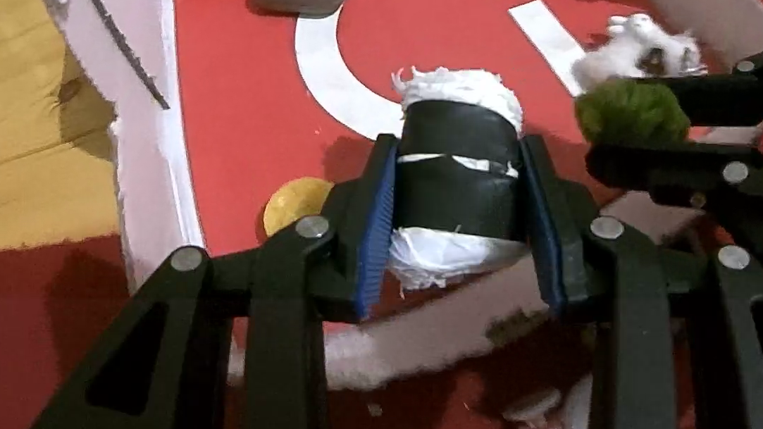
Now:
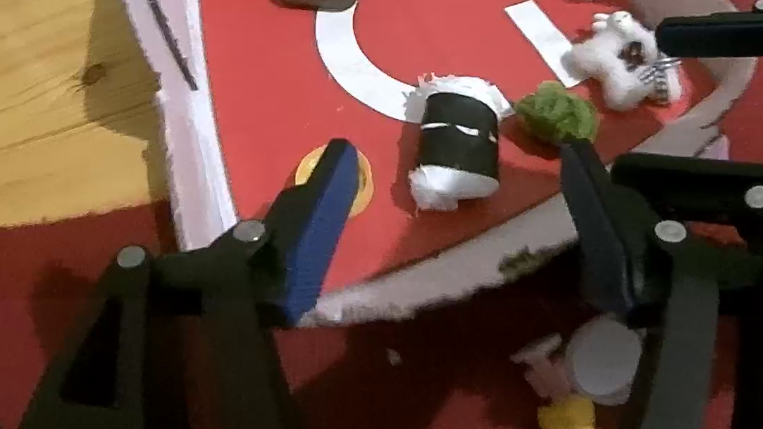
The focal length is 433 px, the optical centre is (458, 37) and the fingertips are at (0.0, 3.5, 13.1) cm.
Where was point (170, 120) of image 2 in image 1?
[124, 154]
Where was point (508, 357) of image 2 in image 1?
[501, 414]
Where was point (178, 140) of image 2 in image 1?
[133, 176]
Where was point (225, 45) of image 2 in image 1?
[199, 57]
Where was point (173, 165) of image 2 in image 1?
[125, 208]
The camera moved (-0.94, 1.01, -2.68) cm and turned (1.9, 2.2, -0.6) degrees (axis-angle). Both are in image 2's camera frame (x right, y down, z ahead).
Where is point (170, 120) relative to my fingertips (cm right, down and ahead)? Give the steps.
Match in image 1: (124, 154)
Lens distortion: too large to triangulate
Estimated depth ≈ 12.7 cm
Right of the camera ≈ -10.2 cm
Down from the camera ≈ 2.9 cm
From the fingertips = (right, down, depth) − fingertips = (-10.2, 2.9, 12.7) − (0.0, 3.5, 13.1) = (-10.2, -0.6, -0.4) cm
Between the fingers? no
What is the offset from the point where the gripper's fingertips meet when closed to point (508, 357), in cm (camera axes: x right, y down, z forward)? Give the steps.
Match in image 1: (501, 414)
Lens distortion: too large to triangulate
Estimated depth ≈ 12.9 cm
Right of the camera ≈ 1.9 cm
Down from the camera ≈ 12.0 cm
From the fingertips = (right, down, depth) − fingertips = (1.9, 12.0, 12.9) − (0.0, 3.5, 13.1) = (1.9, 8.5, -0.2) cm
Between the fingers? no
